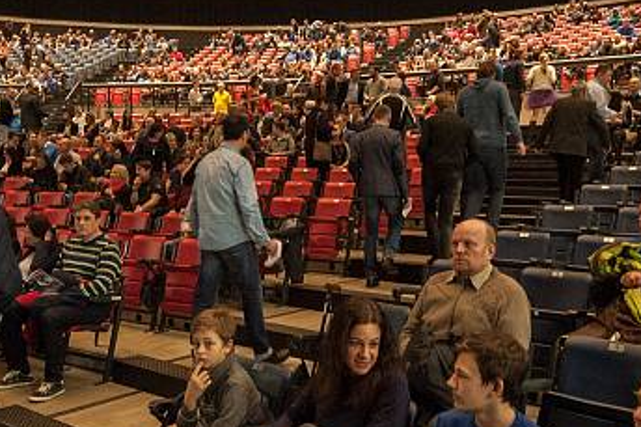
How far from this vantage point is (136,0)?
29.1 m

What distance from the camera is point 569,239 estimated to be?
6.31 meters

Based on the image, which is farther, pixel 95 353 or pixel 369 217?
pixel 369 217

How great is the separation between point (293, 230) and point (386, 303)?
226 cm

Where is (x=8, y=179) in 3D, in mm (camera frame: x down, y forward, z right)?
(-476, 11352, -4414)

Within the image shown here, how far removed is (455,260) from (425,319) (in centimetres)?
28

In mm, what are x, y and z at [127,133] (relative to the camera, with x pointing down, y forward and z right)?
(-1281, 12887, -3085)

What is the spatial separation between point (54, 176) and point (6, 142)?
10.5ft

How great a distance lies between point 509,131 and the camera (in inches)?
259

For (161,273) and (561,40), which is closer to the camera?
(161,273)

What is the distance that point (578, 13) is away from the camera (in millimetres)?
20231

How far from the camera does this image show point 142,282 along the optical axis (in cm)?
688

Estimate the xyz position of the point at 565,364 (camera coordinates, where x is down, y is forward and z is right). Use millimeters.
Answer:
(581, 3195, 941)

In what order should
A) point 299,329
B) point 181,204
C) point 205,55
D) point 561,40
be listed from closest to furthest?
point 299,329 < point 181,204 < point 561,40 < point 205,55

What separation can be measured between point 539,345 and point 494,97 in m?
2.69

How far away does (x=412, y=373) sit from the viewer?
3329 mm

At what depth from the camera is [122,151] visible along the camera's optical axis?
11.5 m

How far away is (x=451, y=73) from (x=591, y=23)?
28.5 ft

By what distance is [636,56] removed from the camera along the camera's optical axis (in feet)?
37.0

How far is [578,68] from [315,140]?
5.27 m

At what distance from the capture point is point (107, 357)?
535 centimetres

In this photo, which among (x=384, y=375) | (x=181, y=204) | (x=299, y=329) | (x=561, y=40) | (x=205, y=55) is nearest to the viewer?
(x=384, y=375)

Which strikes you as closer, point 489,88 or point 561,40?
point 489,88
